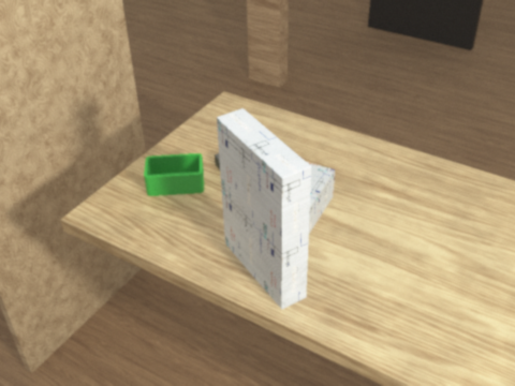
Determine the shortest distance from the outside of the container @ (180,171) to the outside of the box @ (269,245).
13.9 cm
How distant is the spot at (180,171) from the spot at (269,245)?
35.9 cm
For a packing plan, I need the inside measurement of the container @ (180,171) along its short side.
5.4 cm
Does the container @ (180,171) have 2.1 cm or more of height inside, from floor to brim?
yes
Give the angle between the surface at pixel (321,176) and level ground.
1 deg
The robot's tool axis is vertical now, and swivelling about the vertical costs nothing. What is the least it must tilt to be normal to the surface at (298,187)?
90 deg
